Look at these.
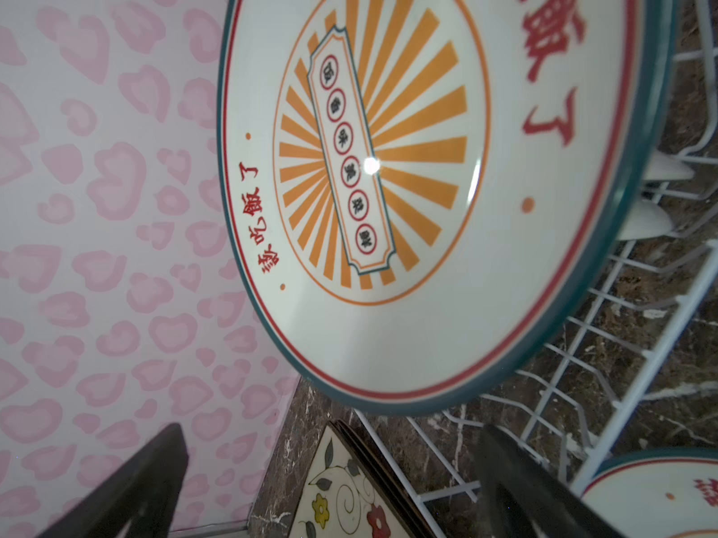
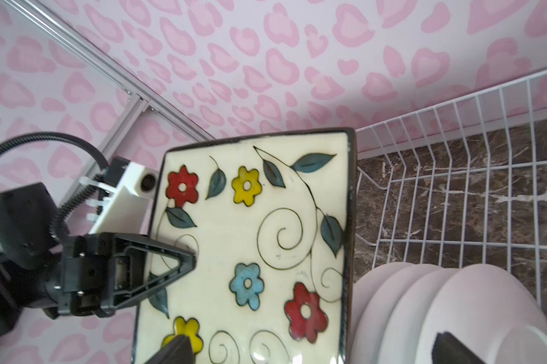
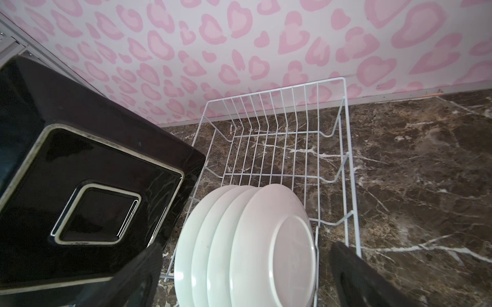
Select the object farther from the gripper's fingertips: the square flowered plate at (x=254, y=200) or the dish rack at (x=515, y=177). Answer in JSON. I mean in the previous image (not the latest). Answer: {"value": "dish rack"}
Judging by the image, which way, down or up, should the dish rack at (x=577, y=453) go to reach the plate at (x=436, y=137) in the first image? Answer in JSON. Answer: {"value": "up"}
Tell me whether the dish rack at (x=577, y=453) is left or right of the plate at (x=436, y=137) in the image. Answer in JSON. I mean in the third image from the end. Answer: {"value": "right"}
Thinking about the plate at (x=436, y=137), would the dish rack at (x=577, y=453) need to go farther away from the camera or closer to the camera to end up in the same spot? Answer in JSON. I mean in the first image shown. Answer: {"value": "closer"}
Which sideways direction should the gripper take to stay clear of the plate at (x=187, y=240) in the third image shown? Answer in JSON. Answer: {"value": "right"}
